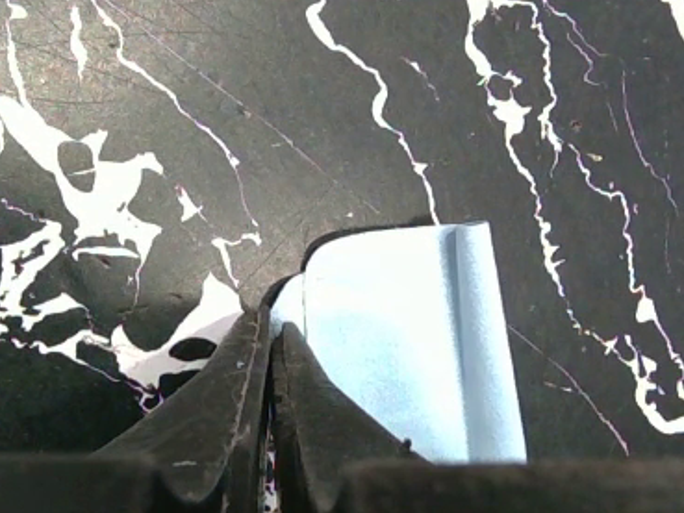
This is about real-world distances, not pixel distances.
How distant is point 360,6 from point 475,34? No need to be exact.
3 cm
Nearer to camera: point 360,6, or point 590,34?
point 360,6
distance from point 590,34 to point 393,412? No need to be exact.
11 cm
